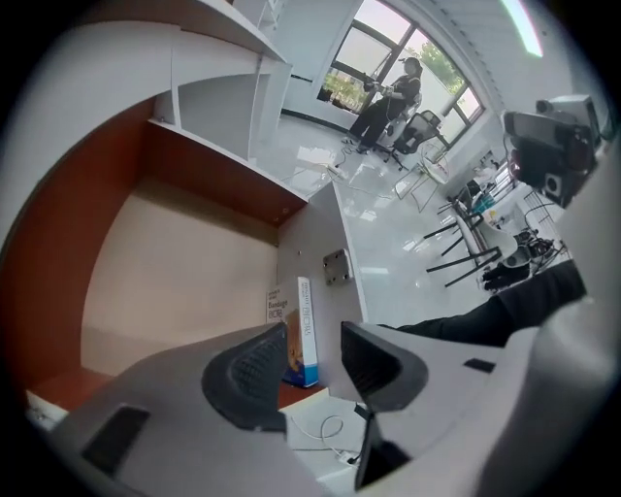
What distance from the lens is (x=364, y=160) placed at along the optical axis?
1.771 meters

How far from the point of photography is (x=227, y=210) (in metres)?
0.230

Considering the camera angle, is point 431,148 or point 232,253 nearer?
point 232,253

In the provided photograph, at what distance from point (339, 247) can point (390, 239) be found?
3.623 ft

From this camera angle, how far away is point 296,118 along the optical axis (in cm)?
184.4

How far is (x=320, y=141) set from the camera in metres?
1.617

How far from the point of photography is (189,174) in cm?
16.1

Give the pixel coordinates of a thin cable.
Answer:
(325, 428)

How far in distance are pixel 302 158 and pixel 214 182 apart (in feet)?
4.276

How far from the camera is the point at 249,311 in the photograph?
199mm

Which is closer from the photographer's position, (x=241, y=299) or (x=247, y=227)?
(x=241, y=299)

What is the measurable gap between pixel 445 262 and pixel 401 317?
1.098m

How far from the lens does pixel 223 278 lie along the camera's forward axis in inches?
7.43

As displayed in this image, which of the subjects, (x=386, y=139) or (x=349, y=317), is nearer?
(x=349, y=317)

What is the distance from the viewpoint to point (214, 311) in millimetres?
163

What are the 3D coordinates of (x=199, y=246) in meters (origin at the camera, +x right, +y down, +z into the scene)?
(-0.162, -0.005, 0.176)

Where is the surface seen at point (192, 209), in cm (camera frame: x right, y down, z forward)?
(-18.6, -6.3, 18.3)

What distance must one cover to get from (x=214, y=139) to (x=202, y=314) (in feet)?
2.425
